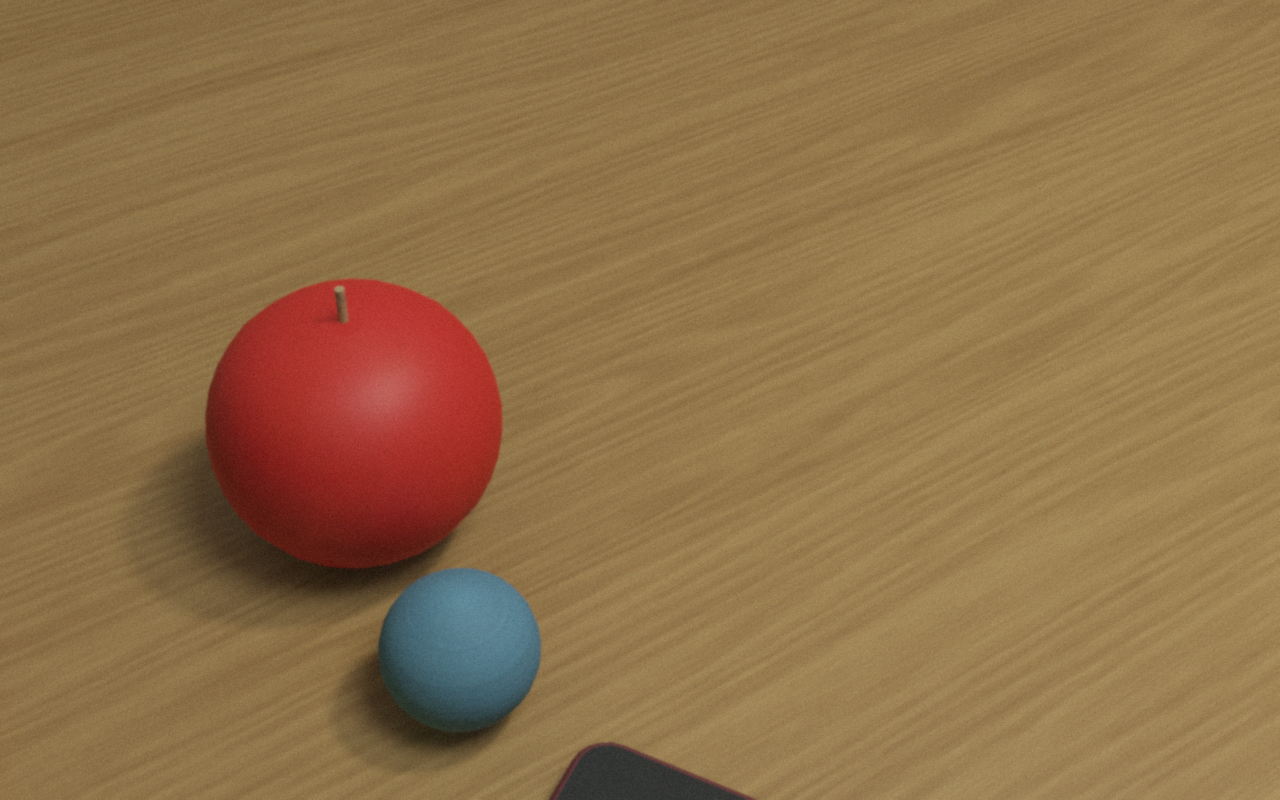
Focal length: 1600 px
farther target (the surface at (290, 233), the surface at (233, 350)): the surface at (290, 233)
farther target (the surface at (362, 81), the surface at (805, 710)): the surface at (362, 81)
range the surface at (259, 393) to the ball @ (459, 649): 8 cm
